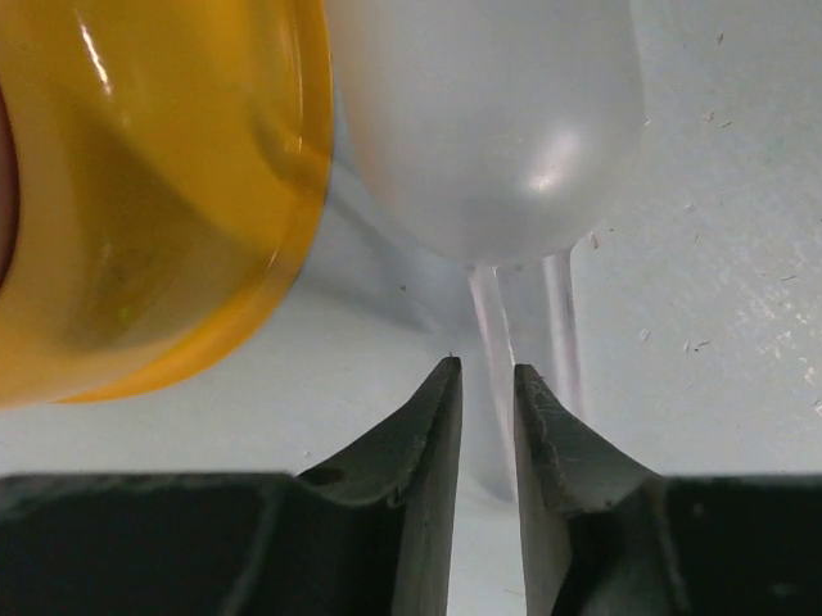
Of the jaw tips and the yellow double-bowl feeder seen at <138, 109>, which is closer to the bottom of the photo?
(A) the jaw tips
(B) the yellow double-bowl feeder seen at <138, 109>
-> A
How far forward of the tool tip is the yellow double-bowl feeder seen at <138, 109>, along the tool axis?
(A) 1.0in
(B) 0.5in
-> B
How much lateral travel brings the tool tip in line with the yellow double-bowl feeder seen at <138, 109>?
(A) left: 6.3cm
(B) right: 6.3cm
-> A
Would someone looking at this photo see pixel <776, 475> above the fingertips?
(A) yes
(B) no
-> B
